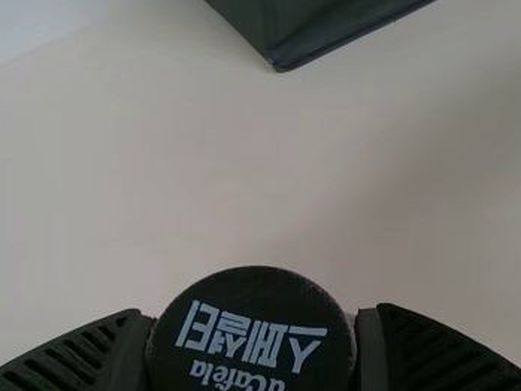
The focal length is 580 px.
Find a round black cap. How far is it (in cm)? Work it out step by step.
Position in the image: (251, 351)
Opposite edges: (148, 375), (351, 375)
Apparent size = 351 - 148 = 203 px
Physical size ~ 3.8 cm
Depth = focal length * physical size / apparent size = 580 * 3.8 / 203 = 10.9 cm
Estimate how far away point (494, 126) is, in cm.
33.7
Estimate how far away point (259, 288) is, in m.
0.12
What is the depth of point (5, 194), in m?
0.34
